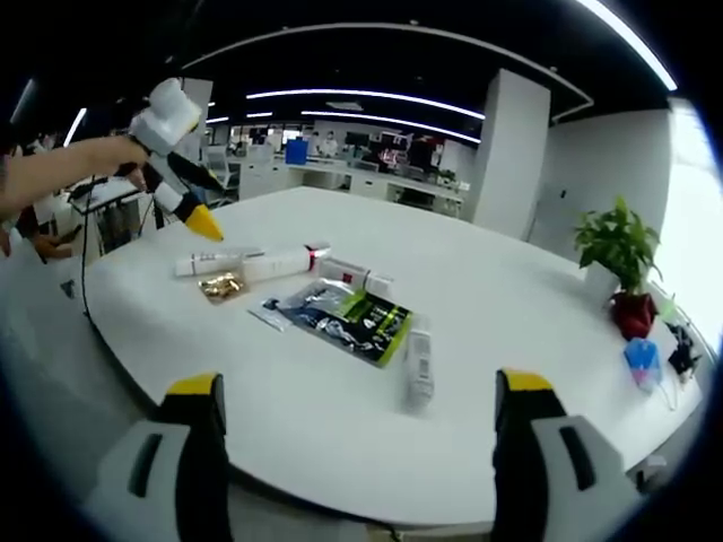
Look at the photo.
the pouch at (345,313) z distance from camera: 30.5 cm
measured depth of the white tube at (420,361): 21.4 cm
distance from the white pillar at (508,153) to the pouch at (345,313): 269.5 cm
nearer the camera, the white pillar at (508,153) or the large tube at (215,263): The large tube
